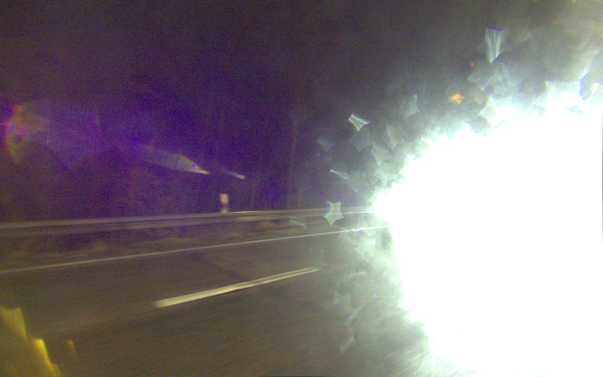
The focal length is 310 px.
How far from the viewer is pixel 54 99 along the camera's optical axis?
37.3 ft

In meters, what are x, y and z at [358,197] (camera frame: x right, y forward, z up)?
(4.15, 21.11, -0.81)

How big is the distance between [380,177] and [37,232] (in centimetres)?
2441

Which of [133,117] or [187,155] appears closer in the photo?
[187,155]

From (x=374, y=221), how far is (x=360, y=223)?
36.6 inches

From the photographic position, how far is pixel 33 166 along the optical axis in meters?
9.59

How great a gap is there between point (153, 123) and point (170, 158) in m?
2.37

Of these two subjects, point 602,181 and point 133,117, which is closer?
point 133,117

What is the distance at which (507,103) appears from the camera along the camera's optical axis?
93.0ft

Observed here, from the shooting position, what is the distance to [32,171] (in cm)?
966

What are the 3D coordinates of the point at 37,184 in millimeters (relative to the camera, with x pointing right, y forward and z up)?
(-8389, 10078, 16)

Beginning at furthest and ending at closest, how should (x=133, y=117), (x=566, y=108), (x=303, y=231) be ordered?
(x=566, y=108) → (x=133, y=117) → (x=303, y=231)

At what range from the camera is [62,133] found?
10812 millimetres

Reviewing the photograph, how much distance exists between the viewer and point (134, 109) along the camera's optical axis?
2030 cm

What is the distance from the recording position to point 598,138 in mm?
46702

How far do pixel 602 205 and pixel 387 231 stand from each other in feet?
42.7

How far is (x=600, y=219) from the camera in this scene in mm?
15741

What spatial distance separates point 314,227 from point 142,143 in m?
11.4

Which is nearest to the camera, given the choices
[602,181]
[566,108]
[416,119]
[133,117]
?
[133,117]

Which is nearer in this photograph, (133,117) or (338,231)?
(338,231)

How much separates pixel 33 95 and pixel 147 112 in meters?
7.10

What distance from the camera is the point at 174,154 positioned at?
16.8 m

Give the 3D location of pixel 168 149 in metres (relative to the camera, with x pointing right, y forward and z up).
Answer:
(-6.85, 16.56, 1.83)
